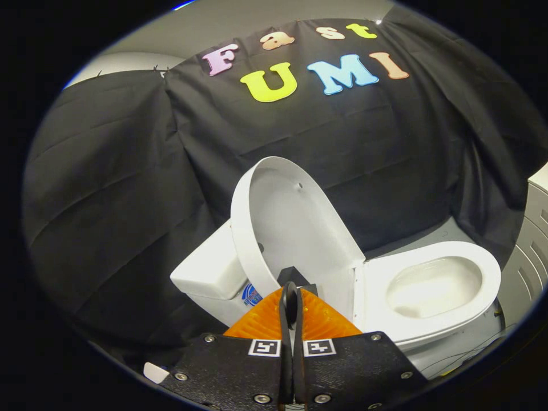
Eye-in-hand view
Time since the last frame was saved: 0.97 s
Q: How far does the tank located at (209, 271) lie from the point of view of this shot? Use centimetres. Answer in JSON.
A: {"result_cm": 18.4}
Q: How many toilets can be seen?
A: One
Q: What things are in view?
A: A white toilet, colorful letters, a black cloth, white drawers and an orange-tipped gripper
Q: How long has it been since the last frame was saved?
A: 0.97 s
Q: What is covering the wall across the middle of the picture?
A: It is a large black cloth.
